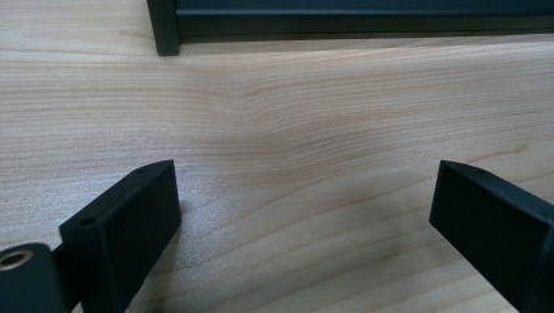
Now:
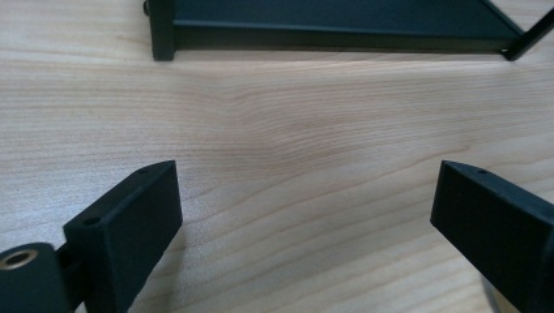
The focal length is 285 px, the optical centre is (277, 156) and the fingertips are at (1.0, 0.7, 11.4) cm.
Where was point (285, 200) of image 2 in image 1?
[298, 212]
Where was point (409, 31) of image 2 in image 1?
[450, 12]
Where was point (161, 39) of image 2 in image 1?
[163, 32]
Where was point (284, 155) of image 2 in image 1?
[299, 160]
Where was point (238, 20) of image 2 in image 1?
[248, 7]
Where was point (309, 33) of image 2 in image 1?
[330, 18]
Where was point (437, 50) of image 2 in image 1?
[484, 31]
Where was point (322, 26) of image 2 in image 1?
[345, 10]
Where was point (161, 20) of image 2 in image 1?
[162, 10]
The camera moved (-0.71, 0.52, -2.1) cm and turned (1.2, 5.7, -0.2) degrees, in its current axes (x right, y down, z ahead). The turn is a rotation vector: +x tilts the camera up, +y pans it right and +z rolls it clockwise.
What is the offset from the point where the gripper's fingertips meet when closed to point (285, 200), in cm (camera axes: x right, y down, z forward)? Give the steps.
Match in image 1: (298, 212)
Lens distortion: small
With the camera's turn undone = (298, 212) rotated by (-1.2, -5.7, 0.2) degrees = (269, 218)
Disparity in y = 218 - 200 = 18 px
Pixels from centre = 218 - 156 = 62 px
Depth = (focal length * move down - pixels from centre * move ahead) / disparity = (285 * 0.52 - 62 * (-2.1)) / 18 = (148.2 - (-130.2)) / 18 = 278.4 / 18 = 15.5 cm
Right of the camera = (x - centre x) * depth / focal length = (285 - 277) * 15.5 / 285 = 0.4 cm
Down from the camera = (y - centre y) * depth / focal length = (200 - 156) * 15.5 / 285 = 2.4 cm
Offset = (right, down, depth) - fingertips = (0.4, 2.4, 15.5) - (1.0, 0.7, 11.4) = (-0.6, 1.7, 4.1) cm
Would closing now pinch that exact spot? no
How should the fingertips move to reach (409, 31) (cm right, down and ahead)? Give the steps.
Match in image 1: (450, 12)
Lens distortion: small
With the camera's turn undone = (450, 12) rotated by (-1.2, -5.7, 0.2) degrees = (412, 27)
Disparity in y = 27 - 31 = -4 px, too small to triangulate
Depth ~ 24.0 cm
Right of the camera ~ 11.3 cm
Down from the camera ~ -10.7 cm
Offset = (right, down, depth) - fingertips = (11.3, -10.7, 24.0) - (1.0, 0.7, 11.4) = (10.3, -11.4, 12.6) cm
Would closing now pinch that exact spot? no
